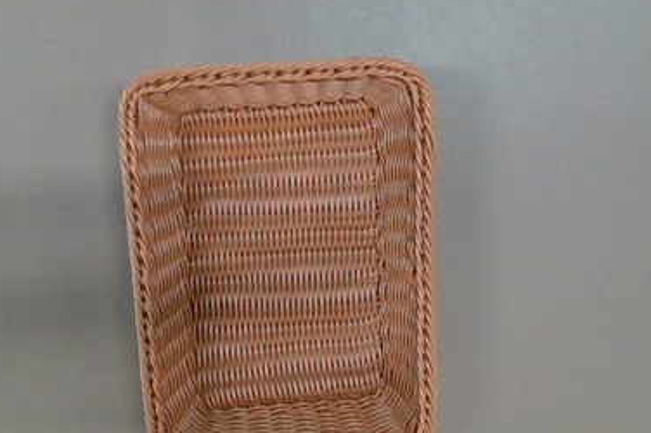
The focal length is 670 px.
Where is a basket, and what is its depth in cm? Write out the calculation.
Pixel: (277, 180)
Edge pixels: (133, 274), (431, 258)
Span in the image = √((431 - 133)² + (274 - 258)²) = 298 px
True span ≈ 24.0 cm
Distance = focal length × true span / span in the image = 670 × 24.0 / 298 = 54.0 cm
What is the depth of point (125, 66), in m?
0.567
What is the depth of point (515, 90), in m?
0.573
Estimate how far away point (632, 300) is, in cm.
60.7
